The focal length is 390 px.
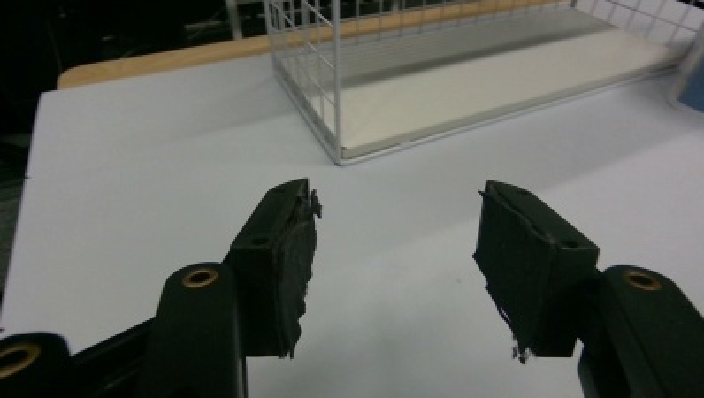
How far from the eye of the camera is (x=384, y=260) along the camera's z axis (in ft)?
0.729

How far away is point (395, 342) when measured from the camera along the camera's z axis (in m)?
0.188

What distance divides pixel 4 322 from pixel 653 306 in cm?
26.7

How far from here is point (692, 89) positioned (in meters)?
0.328

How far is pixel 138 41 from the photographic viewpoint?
1.602m

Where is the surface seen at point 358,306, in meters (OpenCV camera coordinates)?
(0.003, 0.057, 0.202)

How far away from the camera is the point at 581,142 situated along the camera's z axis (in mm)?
303

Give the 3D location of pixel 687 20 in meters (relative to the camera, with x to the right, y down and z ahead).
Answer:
(0.442, -0.236, 0.492)

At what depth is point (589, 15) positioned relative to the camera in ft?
1.505

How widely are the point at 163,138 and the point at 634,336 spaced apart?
321mm

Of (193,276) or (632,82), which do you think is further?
(632,82)

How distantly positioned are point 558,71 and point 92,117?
1.372 feet

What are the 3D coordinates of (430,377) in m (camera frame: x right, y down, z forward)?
(0.036, 0.083, 0.176)

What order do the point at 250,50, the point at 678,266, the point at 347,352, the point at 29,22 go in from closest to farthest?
the point at 347,352, the point at 678,266, the point at 250,50, the point at 29,22

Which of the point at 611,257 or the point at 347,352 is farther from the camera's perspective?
the point at 611,257

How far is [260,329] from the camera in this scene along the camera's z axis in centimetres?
7.9

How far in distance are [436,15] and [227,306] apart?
516 millimetres

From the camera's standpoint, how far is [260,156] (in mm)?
290

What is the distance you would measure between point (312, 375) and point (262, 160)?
0.534 ft

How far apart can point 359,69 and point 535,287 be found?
0.307m

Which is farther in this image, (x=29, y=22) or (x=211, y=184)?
(x=29, y=22)

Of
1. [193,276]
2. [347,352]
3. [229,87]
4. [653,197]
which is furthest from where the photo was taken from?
[229,87]

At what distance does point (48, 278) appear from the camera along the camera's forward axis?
0.215 metres
